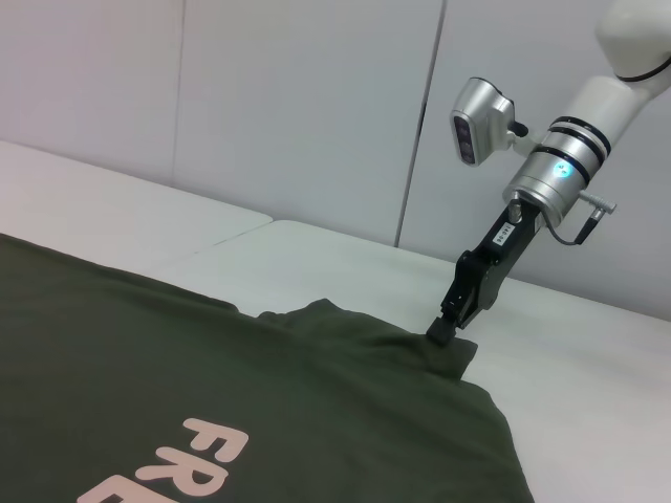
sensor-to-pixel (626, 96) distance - 53.5 cm
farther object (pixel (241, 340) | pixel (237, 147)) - pixel (237, 147)
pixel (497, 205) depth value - 80.1 cm
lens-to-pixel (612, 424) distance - 50.5 cm
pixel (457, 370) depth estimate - 53.3 cm
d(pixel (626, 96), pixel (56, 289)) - 52.0 cm
